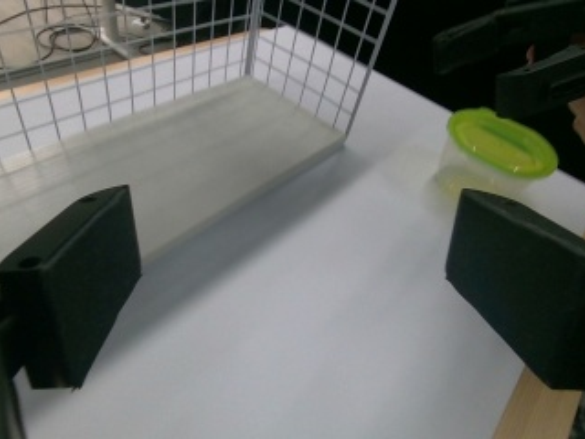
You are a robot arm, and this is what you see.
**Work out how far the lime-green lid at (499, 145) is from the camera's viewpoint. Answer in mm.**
about 398 millimeters

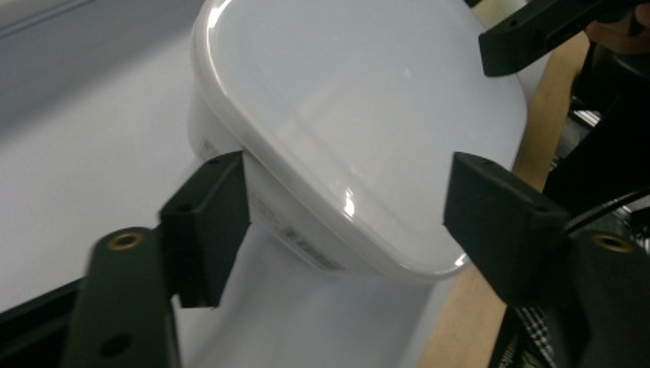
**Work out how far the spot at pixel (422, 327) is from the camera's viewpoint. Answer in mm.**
about 155 millimeters

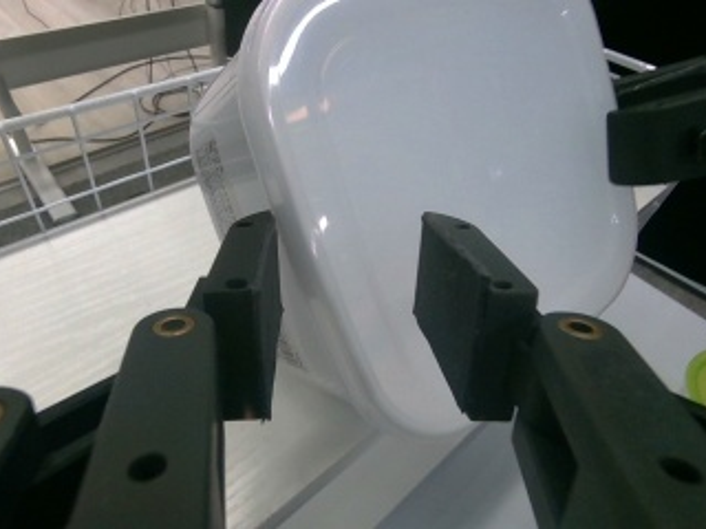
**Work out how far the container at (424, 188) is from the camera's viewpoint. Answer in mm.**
about 172 millimeters

